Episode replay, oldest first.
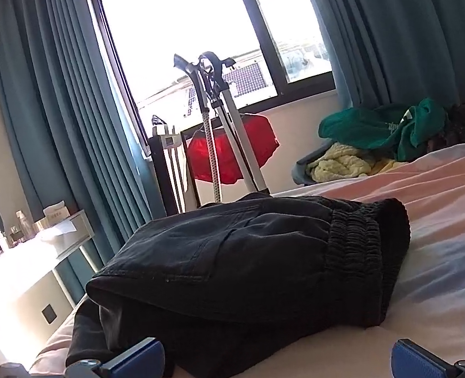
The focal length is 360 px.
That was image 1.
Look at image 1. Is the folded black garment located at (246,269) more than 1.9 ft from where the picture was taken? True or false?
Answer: false
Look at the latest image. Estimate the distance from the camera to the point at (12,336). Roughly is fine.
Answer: 4 ft
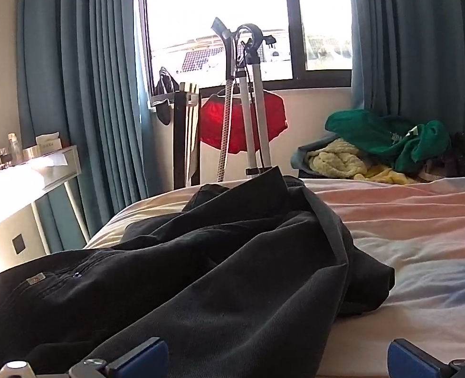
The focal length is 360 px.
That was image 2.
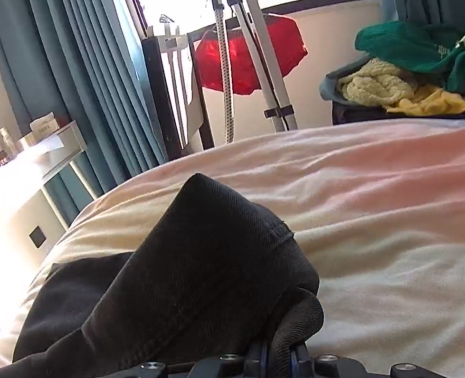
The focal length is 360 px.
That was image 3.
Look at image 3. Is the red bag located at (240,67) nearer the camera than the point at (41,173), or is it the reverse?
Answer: the red bag located at (240,67)
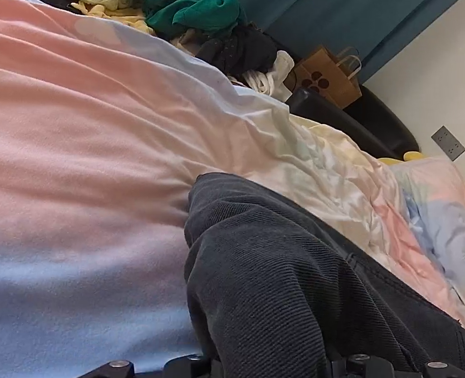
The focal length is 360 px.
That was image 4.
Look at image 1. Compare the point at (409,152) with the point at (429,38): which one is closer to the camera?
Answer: the point at (409,152)
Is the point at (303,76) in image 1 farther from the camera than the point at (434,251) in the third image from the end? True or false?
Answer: true
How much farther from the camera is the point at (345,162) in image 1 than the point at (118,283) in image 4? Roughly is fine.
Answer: 4 ft
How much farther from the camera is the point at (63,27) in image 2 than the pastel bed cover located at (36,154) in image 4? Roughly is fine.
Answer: 5 ft
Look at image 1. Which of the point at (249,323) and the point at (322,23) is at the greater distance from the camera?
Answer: the point at (322,23)
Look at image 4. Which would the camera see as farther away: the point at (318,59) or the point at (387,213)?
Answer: the point at (318,59)
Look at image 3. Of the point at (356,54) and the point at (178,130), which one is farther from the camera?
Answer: the point at (356,54)
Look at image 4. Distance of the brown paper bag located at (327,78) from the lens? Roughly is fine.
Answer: 5 ft
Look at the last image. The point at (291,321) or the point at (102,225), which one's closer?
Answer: the point at (291,321)
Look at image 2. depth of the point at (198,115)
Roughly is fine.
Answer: 5 ft
